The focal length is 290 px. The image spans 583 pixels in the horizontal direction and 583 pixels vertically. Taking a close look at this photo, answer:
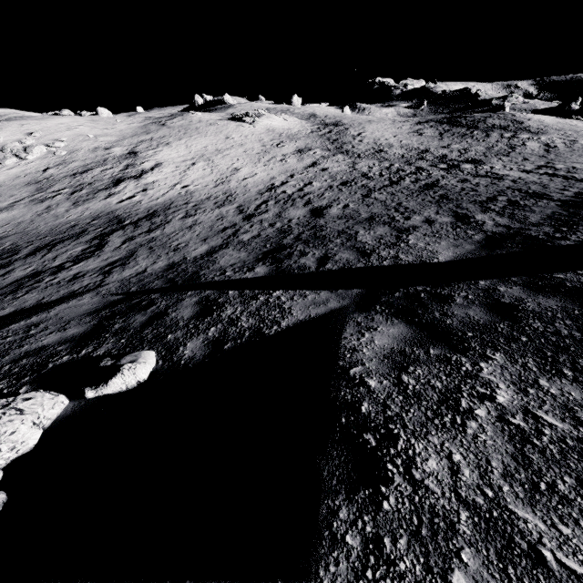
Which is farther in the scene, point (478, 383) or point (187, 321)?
point (187, 321)

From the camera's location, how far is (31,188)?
20266 millimetres

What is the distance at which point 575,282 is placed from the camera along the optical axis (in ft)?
14.3

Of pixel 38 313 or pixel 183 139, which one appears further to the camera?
pixel 183 139

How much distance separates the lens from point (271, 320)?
198 inches

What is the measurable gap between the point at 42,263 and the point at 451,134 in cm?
3431

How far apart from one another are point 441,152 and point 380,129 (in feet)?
44.6

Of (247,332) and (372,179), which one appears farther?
(372,179)

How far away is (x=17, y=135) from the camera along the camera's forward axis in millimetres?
27078

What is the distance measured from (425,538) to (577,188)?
14442 mm

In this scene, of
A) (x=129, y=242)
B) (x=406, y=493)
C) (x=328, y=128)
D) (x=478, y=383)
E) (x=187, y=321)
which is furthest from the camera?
(x=328, y=128)

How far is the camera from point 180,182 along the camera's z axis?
20.0 metres

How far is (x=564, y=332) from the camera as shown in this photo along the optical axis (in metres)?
3.30

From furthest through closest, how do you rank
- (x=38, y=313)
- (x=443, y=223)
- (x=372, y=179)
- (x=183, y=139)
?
(x=183, y=139)
(x=372, y=179)
(x=443, y=223)
(x=38, y=313)

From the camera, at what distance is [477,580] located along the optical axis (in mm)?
1290

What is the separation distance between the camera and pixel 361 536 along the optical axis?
1497 millimetres

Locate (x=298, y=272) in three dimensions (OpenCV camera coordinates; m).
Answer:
(0.16, -0.45, 6.99)

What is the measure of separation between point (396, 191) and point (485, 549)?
14545 millimetres

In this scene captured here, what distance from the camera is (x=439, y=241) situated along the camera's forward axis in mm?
7523

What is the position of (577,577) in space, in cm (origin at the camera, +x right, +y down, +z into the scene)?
(125, 125, 128)

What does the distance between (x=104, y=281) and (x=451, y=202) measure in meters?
12.3

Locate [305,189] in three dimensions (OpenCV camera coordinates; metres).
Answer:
(0.79, -5.67, 16.27)

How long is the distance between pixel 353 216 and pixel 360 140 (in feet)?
76.4
